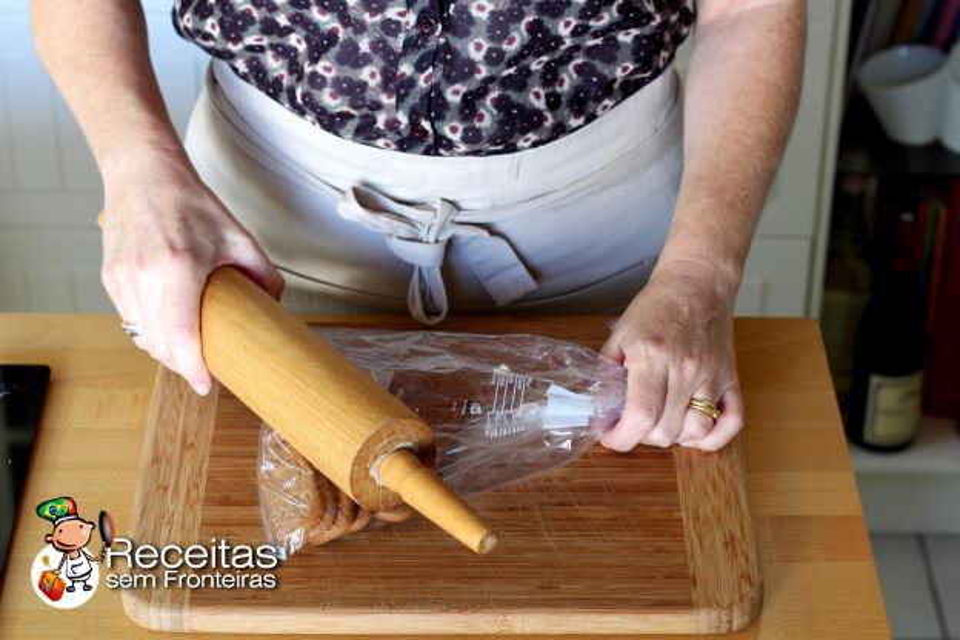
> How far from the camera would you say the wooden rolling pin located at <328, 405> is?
Its depth is about 123.7 centimeters.
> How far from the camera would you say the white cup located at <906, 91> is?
Its depth is about 219.8 centimeters.
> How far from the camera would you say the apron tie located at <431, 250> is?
Its depth is about 149.9 centimeters.
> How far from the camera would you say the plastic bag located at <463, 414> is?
Its depth is about 134.6 centimeters.
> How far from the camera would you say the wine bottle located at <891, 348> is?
Its depth is about 226.2 centimeters.
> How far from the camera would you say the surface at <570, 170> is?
Its depth is about 150.9 centimeters.
